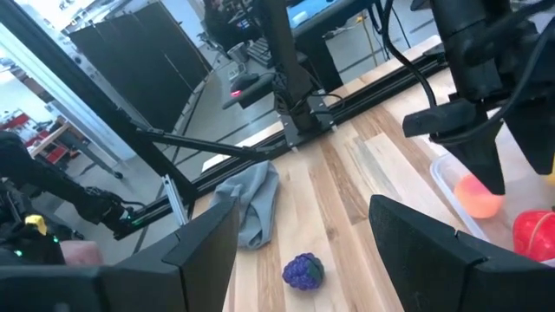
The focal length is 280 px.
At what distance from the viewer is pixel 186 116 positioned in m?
4.507

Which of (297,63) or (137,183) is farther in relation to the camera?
(137,183)

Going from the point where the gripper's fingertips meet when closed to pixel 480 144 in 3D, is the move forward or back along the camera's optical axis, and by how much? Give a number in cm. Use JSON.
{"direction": "forward", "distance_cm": 14.3}

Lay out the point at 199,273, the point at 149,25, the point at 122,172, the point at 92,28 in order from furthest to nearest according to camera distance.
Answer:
the point at 149,25
the point at 122,172
the point at 92,28
the point at 199,273

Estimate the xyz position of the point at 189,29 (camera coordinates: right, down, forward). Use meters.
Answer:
(-1.587, -2.287, 5.010)

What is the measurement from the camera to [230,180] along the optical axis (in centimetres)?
59.0

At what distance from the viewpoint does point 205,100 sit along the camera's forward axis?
4902mm

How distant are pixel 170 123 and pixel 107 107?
3.853 metres

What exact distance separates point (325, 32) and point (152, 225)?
834 millimetres

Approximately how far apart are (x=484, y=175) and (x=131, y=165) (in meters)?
4.498

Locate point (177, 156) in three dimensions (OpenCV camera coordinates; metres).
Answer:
(-1.246, -0.017, 3.475)

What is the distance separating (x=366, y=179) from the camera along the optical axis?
507mm

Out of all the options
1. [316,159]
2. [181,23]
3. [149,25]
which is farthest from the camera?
[181,23]

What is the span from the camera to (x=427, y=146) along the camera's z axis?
0.489 meters

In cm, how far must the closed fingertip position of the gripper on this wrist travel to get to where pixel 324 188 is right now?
44.3

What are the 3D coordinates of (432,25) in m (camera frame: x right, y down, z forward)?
(1.511, -1.299, 2.740)

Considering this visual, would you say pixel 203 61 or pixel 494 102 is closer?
pixel 494 102

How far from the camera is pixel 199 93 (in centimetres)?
490.0

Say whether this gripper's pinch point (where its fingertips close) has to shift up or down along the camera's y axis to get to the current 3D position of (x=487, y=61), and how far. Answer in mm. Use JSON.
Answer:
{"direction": "up", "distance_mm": 103}

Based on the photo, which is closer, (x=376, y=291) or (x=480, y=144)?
(x=480, y=144)

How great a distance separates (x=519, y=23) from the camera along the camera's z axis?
0.744 ft

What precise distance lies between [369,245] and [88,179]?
5.041 metres

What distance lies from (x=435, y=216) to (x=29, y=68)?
4.589 meters

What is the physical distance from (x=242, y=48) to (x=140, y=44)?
347.3 centimetres

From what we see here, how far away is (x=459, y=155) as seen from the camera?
0.275 m

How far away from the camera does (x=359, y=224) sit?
1.452 ft

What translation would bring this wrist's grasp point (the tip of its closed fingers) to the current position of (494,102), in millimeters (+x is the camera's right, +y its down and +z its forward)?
(186, -69, 144)
